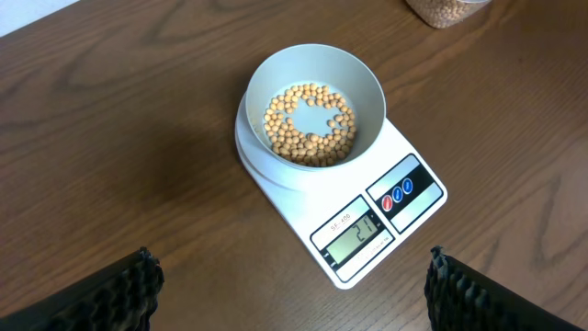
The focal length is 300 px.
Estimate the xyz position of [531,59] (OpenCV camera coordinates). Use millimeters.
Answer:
(310, -141, 389)

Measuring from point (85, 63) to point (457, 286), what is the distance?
418 mm

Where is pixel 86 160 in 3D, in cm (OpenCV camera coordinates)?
(-21.8, -0.6, 30.9)

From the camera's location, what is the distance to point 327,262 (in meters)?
0.28

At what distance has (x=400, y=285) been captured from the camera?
0.29m

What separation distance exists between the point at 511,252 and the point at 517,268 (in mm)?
16

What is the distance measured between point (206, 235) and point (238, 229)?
0.104ft

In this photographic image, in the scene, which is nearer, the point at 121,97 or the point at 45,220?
the point at 45,220

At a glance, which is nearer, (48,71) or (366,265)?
(366,265)

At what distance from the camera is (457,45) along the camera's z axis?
1.273 ft

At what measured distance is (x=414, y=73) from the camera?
36.9 cm

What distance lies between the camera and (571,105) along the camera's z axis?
370 millimetres

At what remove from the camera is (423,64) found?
0.37 m

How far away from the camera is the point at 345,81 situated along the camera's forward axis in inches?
11.39

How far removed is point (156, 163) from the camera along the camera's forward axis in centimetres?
31.3

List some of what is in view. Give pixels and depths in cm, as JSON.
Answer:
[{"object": "bowl", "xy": [312, 78], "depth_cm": 30.0}]

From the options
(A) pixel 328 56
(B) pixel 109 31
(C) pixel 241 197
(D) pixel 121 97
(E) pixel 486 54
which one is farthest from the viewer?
(E) pixel 486 54

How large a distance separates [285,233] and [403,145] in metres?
0.15
